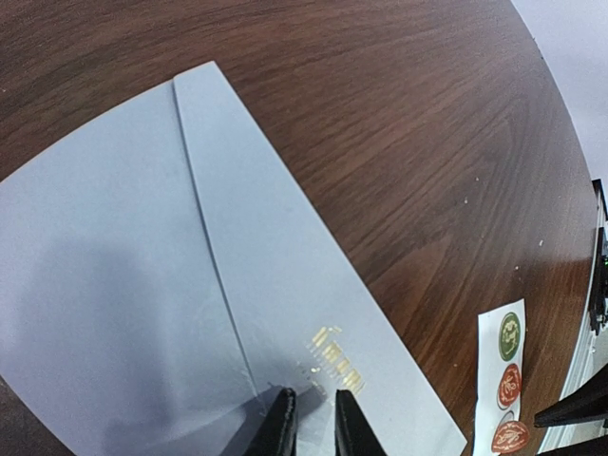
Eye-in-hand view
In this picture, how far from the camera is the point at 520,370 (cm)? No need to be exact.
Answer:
Maybe 18 centimeters.
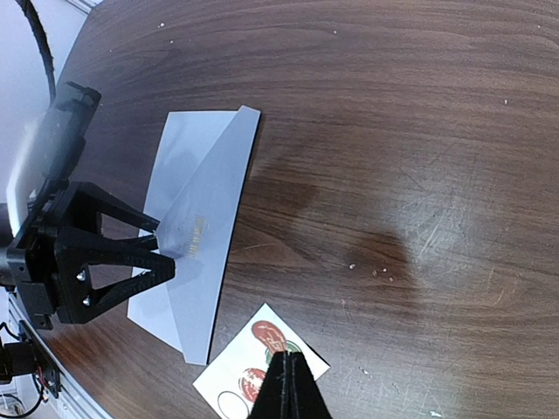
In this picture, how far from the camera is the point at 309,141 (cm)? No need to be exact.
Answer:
Maybe 22 centimeters.
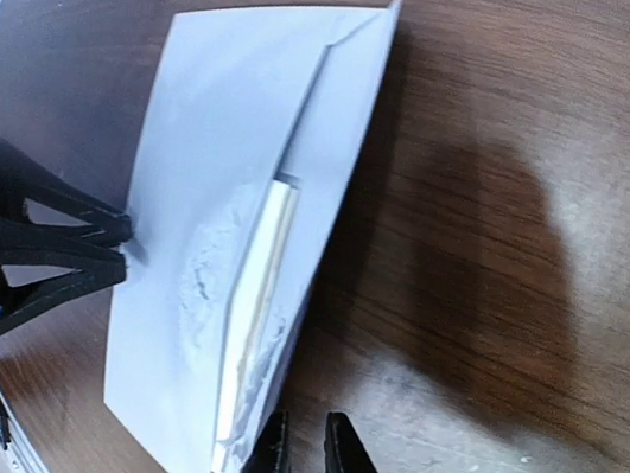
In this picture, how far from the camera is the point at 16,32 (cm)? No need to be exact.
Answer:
Maybe 30 centimeters.
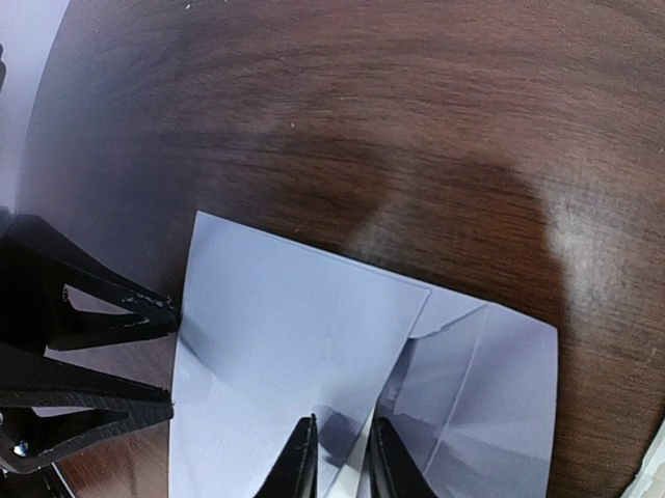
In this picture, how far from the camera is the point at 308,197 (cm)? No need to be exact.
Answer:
Maybe 11 centimeters.
